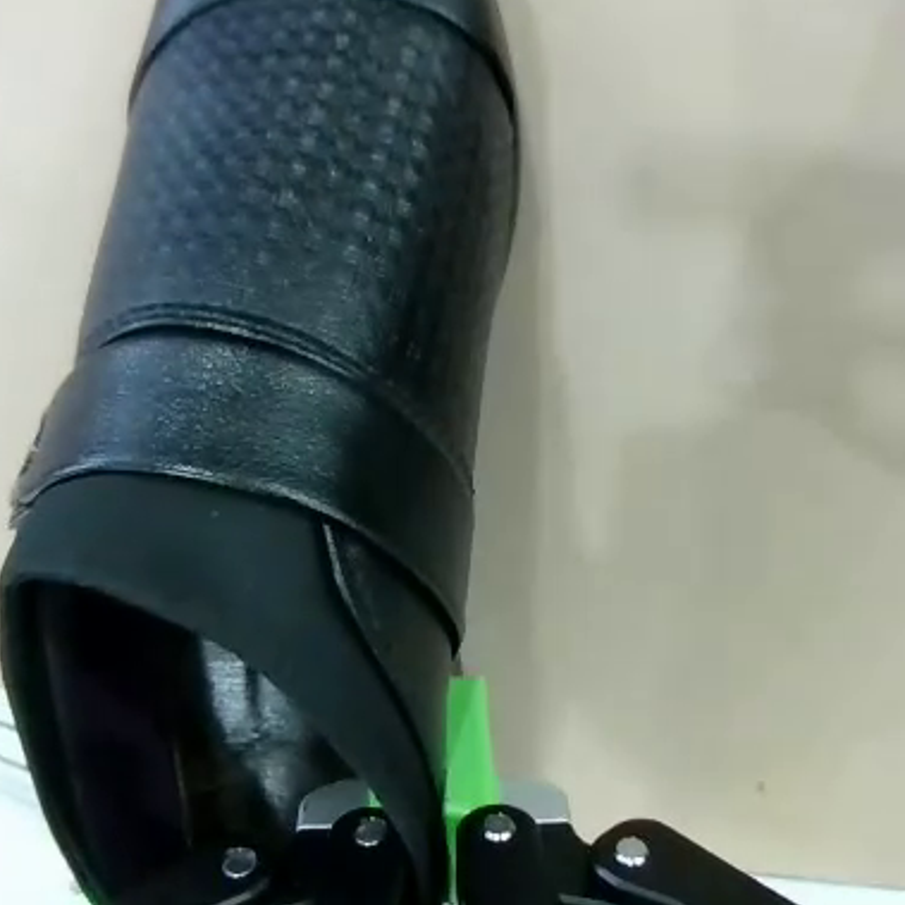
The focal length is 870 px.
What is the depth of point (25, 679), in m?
0.121
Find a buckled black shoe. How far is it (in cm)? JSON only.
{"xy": [235, 583], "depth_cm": 9.7}
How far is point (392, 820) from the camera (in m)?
0.101
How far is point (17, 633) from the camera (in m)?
0.117
